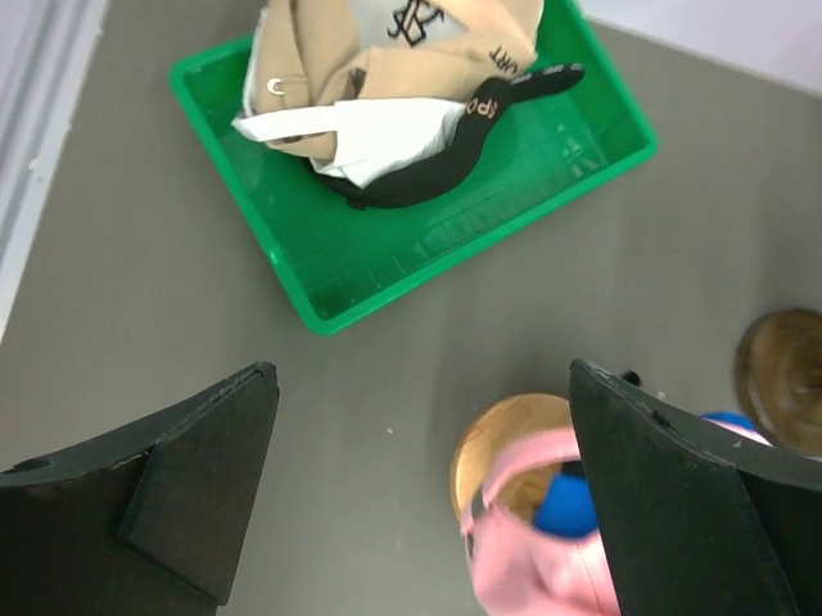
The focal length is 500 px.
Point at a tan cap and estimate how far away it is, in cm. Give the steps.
Pixel: (326, 51)
Edge pixels: (256, 56), (534, 56)
Apparent span = 534 - 256 = 278 px
Real span ≈ 20.4 cm
Distance = focal length · real span / apparent span = 500 · 20.4 / 278 = 36.7 cm
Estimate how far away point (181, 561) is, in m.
0.092
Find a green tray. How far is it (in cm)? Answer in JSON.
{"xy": [343, 262], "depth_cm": 45.0}
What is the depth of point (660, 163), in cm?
54.5
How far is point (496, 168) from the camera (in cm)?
49.7
